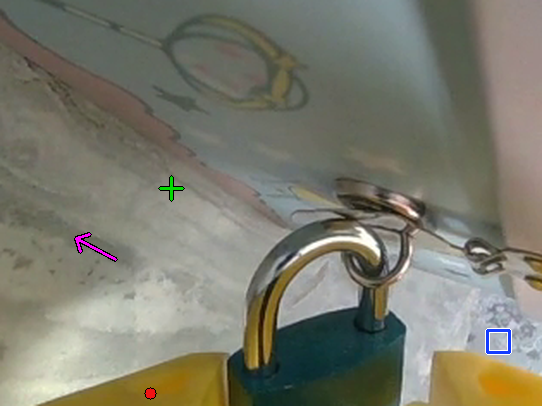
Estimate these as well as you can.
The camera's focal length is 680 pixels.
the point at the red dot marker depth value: 3.2 inches
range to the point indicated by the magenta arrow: 4.1 inches
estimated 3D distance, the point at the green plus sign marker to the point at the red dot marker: 2.0 inches
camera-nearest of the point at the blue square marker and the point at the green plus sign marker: The point at the green plus sign marker
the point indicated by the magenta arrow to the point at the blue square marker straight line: 23.5 inches
